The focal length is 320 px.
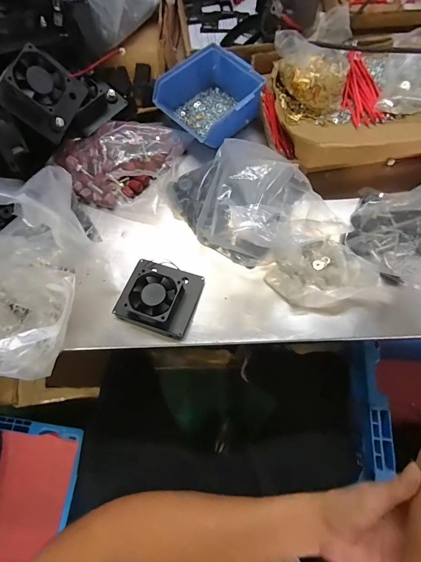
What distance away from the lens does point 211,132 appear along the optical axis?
0.457 metres

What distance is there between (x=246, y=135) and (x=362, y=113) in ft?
0.593

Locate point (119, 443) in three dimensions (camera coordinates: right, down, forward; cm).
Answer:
(-17.8, 31.6, 61.6)

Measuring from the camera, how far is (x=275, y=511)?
33.1cm

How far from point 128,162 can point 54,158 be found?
4.49 inches

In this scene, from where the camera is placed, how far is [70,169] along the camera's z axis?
1.552 ft

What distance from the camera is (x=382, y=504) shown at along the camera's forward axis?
28.6 centimetres

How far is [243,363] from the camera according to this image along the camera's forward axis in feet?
3.545

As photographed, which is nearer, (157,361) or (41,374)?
(41,374)

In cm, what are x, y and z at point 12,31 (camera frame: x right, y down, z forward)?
(-24.4, -30.7, 38.9)

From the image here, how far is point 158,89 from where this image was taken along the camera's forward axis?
492 mm

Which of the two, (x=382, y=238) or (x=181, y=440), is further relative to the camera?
(x=181, y=440)

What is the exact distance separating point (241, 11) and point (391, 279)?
58.5 centimetres

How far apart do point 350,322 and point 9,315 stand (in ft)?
1.490

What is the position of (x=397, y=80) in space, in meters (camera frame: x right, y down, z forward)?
(0.294, -0.315, 0.495)

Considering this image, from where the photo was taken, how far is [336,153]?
0.428 meters

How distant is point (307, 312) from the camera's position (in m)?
0.424

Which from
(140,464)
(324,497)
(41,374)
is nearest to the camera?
(324,497)

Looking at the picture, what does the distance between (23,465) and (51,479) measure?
10.6cm

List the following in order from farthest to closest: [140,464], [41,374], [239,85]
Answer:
[140,464] > [239,85] > [41,374]

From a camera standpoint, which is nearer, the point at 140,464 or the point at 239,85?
the point at 239,85

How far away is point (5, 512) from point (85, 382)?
0.701 meters

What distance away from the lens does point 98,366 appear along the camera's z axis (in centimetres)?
72.5
